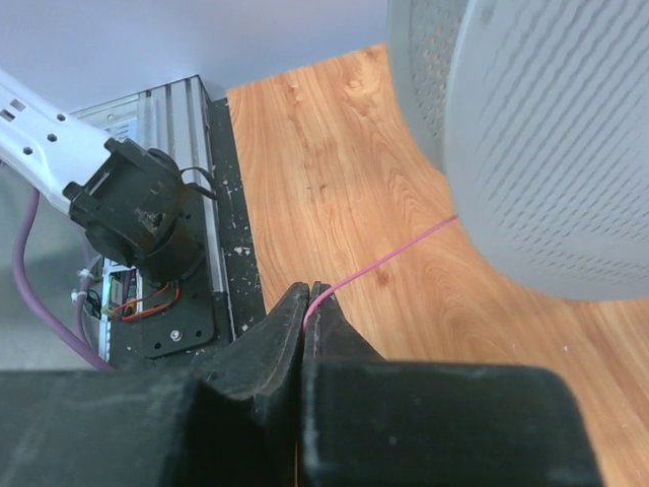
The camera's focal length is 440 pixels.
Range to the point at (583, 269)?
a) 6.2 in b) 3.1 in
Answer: a)
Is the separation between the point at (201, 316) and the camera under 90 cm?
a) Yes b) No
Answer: a)
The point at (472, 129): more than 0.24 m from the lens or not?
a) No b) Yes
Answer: a)
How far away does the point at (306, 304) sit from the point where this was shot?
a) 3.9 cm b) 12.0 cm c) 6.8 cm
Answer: b)
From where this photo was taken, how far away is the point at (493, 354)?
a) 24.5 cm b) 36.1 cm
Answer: b)
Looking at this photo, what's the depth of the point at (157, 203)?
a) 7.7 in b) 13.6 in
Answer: b)
